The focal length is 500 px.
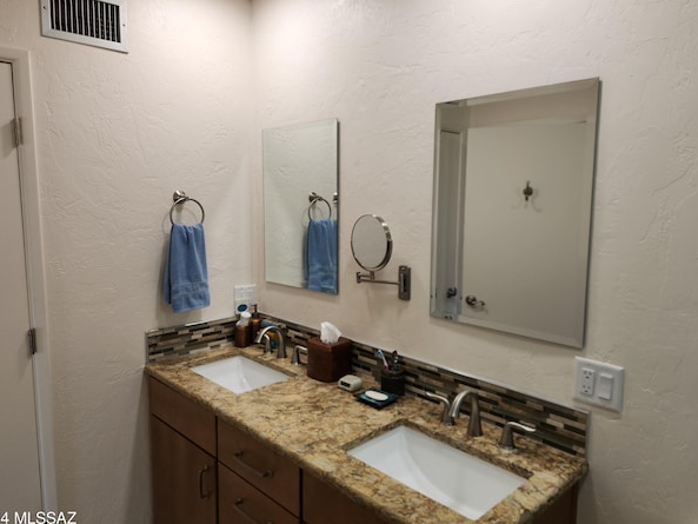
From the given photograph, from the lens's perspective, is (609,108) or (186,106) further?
(186,106)

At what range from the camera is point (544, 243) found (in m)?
1.44

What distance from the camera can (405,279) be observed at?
5.83ft

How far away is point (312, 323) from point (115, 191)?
0.97 m

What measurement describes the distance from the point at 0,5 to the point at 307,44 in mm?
1086

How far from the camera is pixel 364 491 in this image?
4.00ft

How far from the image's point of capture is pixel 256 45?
7.54 ft

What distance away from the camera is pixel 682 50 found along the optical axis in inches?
46.1

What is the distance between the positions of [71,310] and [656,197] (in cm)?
196

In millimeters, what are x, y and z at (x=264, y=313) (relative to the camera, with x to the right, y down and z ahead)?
(-413, 252, 2423)

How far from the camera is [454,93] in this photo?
1601 mm

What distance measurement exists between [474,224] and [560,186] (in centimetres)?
29

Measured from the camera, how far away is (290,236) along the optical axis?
2.24 m

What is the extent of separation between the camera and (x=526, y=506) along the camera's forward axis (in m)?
1.17

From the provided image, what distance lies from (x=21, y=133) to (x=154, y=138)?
477 mm

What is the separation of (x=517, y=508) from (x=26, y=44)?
209 centimetres

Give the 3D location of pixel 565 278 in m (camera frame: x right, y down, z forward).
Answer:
(0.60, 0.05, 1.40)

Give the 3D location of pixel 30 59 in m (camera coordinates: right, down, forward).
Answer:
(-1.12, -0.71, 1.73)

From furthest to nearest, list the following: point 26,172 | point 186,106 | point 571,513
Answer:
point 186,106
point 26,172
point 571,513

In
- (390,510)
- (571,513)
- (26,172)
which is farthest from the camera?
(26,172)

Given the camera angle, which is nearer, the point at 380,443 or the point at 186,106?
the point at 380,443

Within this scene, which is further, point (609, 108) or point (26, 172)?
point (26, 172)

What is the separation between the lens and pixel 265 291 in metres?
2.41
